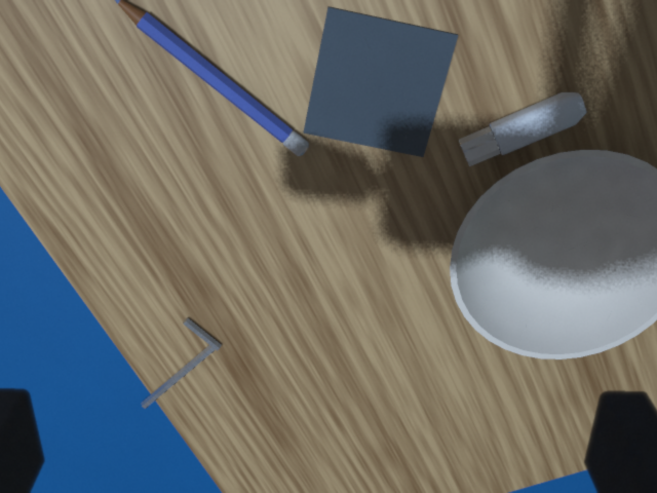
Question: Check the photo: how much farther is the hex key at (189, 366) than the plug at (524, 127)? I need it in inches.
Answer: 3.0 in.

Question: Please tell me the depth of the spot at pixel (140, 124) as seen from the camera. I need it in inches.
Answer: 13.1 in.

Question: Roughly how far is the hex key at (189, 366) from the bowl at (573, 254) in the actual scene? I need it in inches.
Answer: 8.2 in.

Question: I want to know how far the pencil at (215, 78) is from the camera. I need it in inches.
Answer: 12.4 in.

Question: what is distance of the spot at pixel (619, 41) to the camera
I need it in inches.
Answer: 12.2 in.

Question: Let me check the distance from the spot at pixel (478, 160) to the plug at (524, 127). I need it in inches.
Answer: 1.0 in.

Question: Is the spot at pixel (395, 307) nearer to the camera than the spot at pixel (478, 160), or the other way round?
Answer: The spot at pixel (478, 160).

